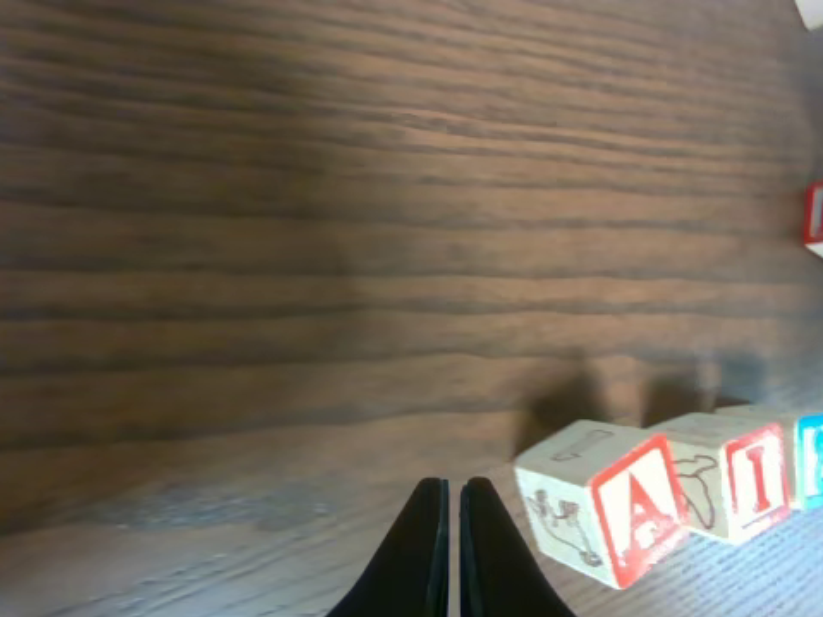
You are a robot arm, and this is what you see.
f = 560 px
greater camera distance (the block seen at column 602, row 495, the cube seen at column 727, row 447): cube
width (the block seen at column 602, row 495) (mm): 41
